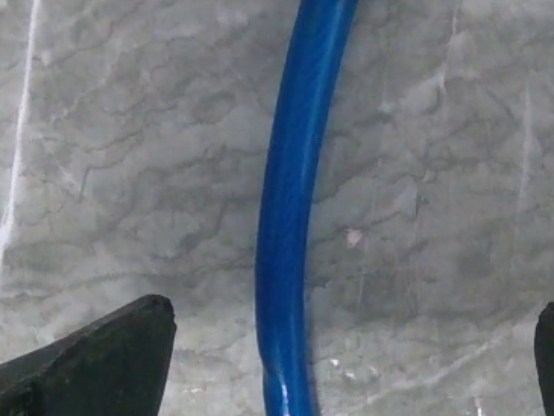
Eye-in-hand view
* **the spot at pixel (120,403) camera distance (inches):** 5
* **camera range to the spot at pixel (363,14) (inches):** 6
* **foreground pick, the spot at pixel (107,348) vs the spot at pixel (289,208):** spot at pixel (107,348)
